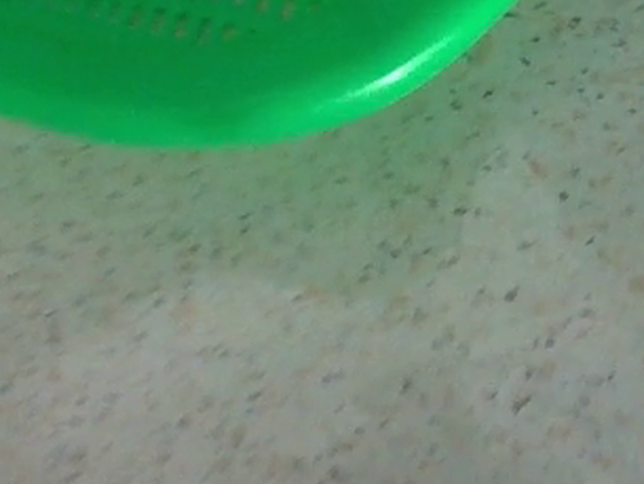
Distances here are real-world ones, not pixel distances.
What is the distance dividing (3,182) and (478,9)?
0.502 feet

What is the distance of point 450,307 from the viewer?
8.14 inches

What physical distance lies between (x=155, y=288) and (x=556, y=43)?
117mm

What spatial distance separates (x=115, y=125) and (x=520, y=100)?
123 mm

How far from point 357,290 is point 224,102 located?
0.099 metres

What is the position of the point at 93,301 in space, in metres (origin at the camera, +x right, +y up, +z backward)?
(-0.061, -0.016, -0.216)

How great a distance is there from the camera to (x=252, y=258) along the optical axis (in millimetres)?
214

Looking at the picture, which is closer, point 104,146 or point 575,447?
point 575,447

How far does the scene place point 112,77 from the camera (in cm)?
12.3

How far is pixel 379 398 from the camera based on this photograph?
8.05 inches

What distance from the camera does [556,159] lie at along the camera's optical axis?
0.693 feet

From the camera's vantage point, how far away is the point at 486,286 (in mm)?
207

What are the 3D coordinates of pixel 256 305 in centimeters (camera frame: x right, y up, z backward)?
(-1.7, -1.6, -21.2)

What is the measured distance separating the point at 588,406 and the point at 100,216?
131 mm

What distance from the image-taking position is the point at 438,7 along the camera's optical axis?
12.0 centimetres

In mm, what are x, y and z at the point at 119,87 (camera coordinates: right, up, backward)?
(-30, 23, -122)

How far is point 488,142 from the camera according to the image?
0.701ft

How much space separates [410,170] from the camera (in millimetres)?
214

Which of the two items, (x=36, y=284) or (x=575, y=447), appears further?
(x=36, y=284)

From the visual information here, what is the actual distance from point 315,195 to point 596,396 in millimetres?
82
